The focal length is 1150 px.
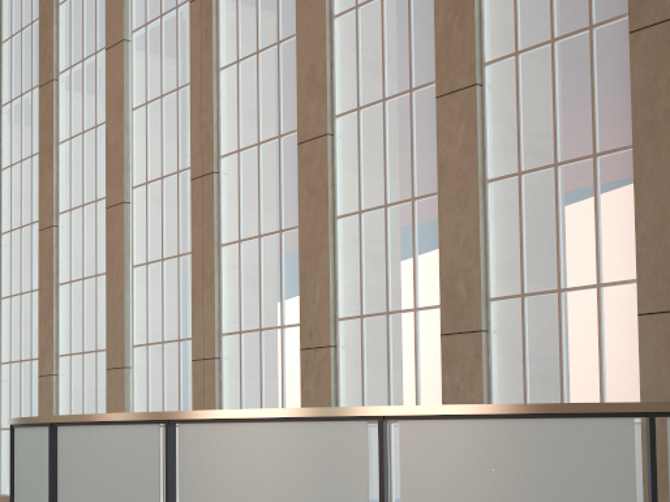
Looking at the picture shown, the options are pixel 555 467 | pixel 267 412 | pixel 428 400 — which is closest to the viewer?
pixel 555 467

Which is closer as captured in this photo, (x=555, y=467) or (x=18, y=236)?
(x=555, y=467)

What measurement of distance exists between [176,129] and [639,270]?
11.4m

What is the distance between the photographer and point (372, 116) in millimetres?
18717

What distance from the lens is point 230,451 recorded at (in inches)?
418

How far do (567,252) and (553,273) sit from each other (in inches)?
13.6

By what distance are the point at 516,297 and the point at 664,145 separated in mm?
2894

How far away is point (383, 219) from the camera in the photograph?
18.3m

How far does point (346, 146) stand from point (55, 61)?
11.1 m

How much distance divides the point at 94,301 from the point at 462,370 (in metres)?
11.3

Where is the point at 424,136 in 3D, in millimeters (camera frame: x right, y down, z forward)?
(1323, -1704, 17760)

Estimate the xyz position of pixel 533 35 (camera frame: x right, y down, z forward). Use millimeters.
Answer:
(2673, -2892, 16312)

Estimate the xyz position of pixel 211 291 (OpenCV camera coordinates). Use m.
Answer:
(-2.30, 0.75, 21.50)

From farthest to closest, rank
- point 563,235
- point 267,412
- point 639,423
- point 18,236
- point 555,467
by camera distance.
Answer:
point 18,236 → point 563,235 → point 639,423 → point 267,412 → point 555,467

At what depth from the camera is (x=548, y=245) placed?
15749 mm

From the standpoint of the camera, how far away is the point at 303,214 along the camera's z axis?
1961 centimetres

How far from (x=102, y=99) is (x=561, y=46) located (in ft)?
41.8

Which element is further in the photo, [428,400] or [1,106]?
[1,106]

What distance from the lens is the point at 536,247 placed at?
15898 mm

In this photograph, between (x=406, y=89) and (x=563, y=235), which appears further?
(x=406, y=89)

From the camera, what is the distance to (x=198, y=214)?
22.1 meters

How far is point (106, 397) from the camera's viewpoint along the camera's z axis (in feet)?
79.6

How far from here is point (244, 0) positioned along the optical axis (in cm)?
2174
